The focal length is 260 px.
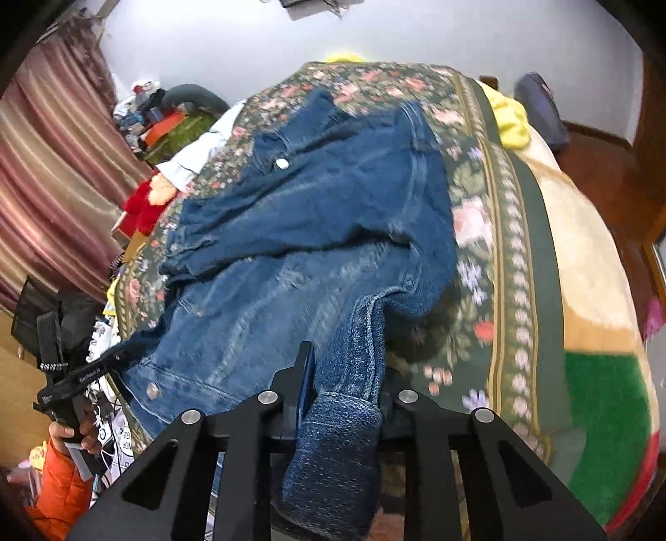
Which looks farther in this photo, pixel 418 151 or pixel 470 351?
pixel 418 151

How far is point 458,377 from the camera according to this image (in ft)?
0.46

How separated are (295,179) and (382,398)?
1.126 ft

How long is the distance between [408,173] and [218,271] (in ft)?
0.92

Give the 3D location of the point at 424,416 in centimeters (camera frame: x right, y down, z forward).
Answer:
(2.7, 4.2, 6.7)

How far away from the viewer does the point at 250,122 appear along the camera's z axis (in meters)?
0.64

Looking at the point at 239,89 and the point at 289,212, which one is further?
the point at 239,89

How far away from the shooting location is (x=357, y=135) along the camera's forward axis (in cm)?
32.7

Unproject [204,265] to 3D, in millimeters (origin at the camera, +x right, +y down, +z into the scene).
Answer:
(-198, -24, 350)

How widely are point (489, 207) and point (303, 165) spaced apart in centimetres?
26.1

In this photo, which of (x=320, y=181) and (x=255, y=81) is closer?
(x=320, y=181)

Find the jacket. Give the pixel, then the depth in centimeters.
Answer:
[316, 233], 26.7 centimeters

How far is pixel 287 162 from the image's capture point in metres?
0.40

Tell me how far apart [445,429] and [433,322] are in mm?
120

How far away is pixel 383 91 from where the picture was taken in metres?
0.42

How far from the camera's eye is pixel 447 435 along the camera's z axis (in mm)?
58

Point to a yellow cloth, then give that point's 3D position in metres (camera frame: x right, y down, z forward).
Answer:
[512, 117], at (0.332, -0.307, 0.316)

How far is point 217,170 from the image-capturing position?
0.53m

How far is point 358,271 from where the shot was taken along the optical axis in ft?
0.71
